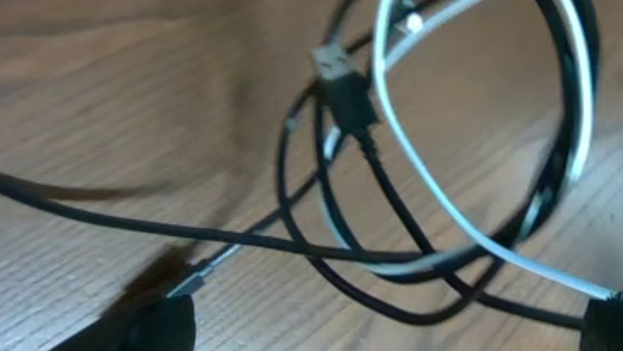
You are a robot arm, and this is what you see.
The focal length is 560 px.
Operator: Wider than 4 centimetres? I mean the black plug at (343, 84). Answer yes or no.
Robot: No
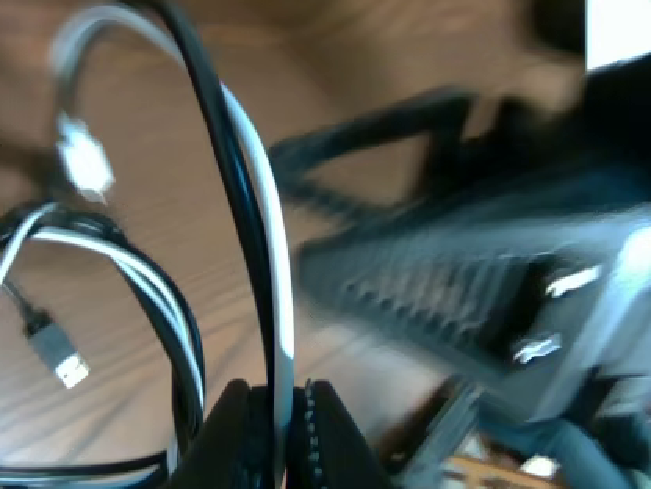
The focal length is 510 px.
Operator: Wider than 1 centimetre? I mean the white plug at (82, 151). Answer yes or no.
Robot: Yes
